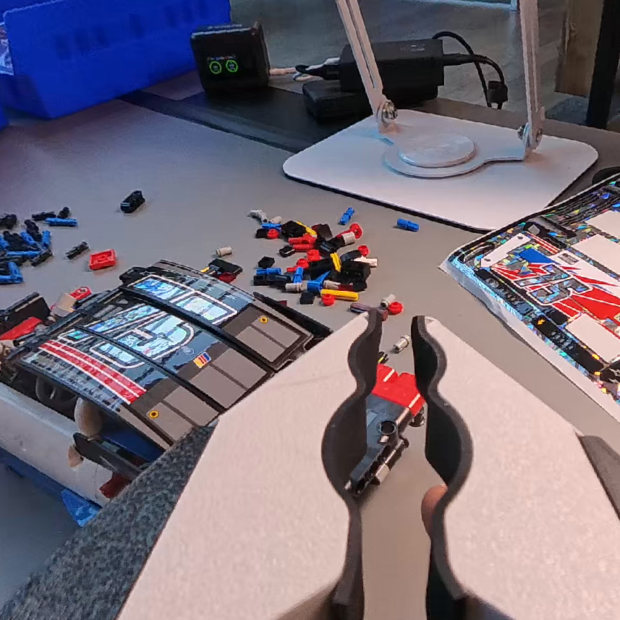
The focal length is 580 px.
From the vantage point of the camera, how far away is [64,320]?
0.260 m

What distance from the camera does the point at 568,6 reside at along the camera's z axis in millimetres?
2315

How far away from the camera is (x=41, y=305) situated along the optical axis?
34.1 cm

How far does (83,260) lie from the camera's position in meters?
0.441

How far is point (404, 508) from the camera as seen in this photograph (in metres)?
0.227

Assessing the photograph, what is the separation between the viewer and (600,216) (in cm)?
34.8

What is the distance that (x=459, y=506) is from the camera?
0.076 m

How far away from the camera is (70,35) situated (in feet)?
2.249
